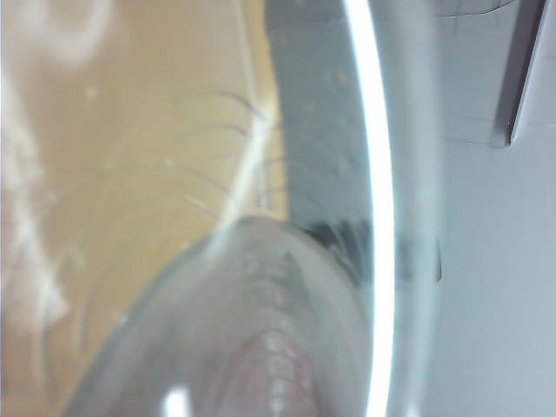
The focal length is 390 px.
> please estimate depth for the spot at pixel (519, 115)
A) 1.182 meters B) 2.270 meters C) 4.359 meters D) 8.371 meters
A
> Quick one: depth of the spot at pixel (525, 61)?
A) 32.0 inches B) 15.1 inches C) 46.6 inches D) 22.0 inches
C
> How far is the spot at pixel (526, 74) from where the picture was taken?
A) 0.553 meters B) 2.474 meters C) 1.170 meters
C
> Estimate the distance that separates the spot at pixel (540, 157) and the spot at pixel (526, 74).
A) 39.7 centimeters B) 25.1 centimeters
B
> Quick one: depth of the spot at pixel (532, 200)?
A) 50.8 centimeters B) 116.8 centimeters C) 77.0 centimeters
B
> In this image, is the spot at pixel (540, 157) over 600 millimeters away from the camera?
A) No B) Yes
B
